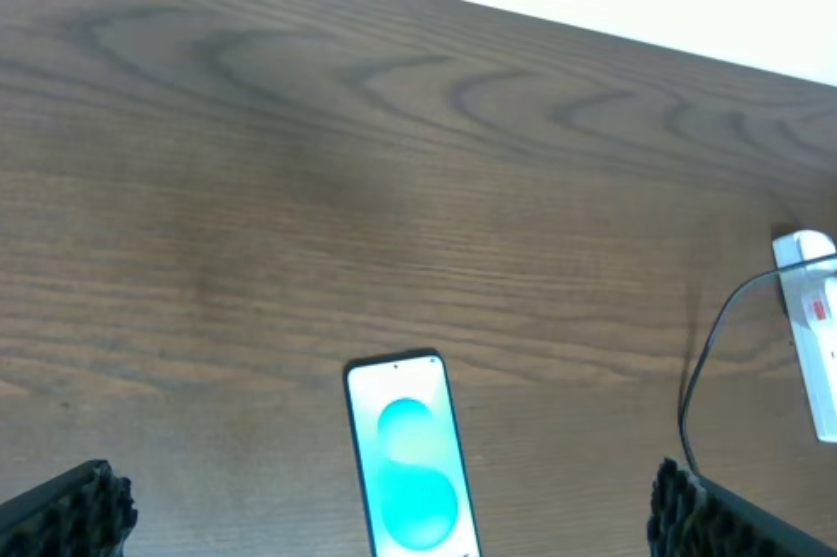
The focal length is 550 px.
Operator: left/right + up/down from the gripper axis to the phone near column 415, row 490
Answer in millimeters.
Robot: 14 mm right, 205 mm down
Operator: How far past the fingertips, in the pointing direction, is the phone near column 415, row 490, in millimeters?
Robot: About 210 mm
